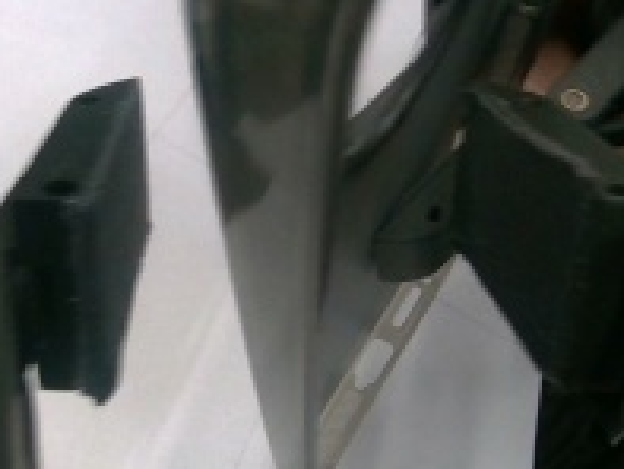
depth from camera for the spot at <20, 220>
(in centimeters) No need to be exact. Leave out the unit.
8

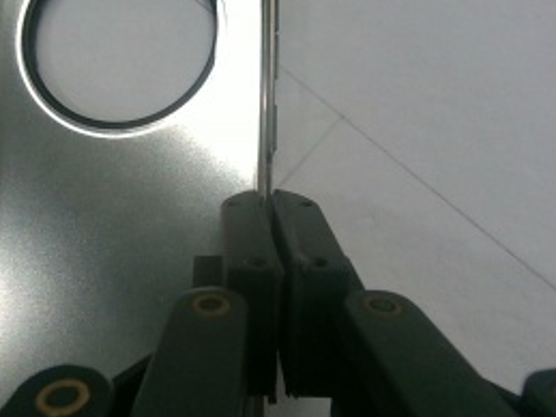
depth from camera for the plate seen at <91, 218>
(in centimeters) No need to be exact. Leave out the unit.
10

